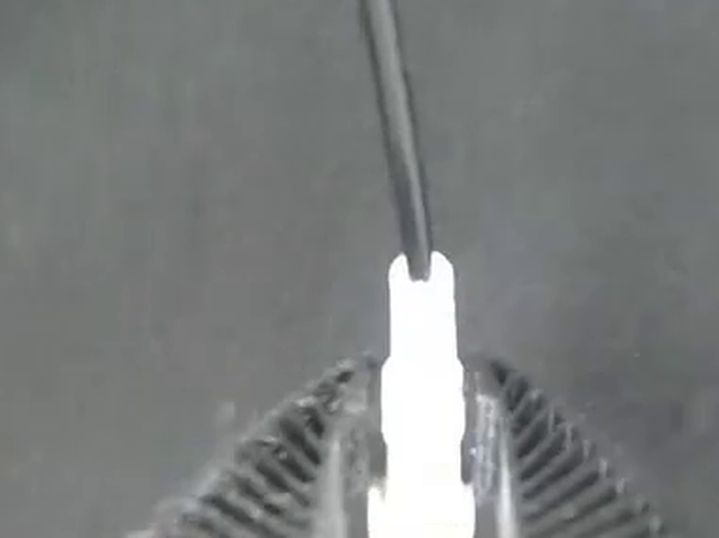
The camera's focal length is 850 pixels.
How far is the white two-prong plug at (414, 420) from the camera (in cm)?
12.3
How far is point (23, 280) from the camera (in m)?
0.186
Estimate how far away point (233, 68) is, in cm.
18.0
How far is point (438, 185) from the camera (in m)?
0.192
